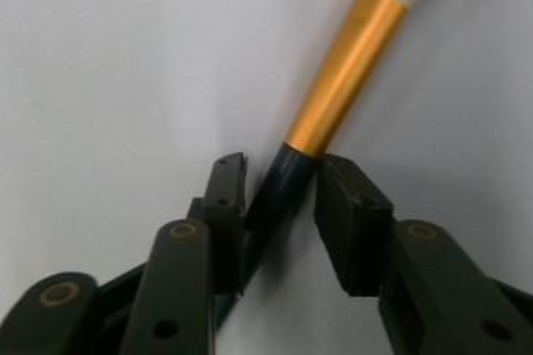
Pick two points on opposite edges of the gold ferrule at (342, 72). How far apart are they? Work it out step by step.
Real span ≈ 1.3 cm
Edges: (323, 61), (362, 84)
Apparent span = √((362 − 323)² + (84 − 61)²) = 45 px
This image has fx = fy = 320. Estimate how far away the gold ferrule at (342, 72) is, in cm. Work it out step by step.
Depth = focal length × real span ÷ apparent span = 320 × 1.3 ÷ 45 = 9.2 cm
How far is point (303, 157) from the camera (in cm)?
9.1
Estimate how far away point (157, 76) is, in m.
0.11
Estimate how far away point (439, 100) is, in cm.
9.8
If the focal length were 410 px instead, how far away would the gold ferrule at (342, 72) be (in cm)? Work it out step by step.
Depth = focal length × real span ÷ apparent span = 410 × 1.3 ÷ 45 = 11.8 cm
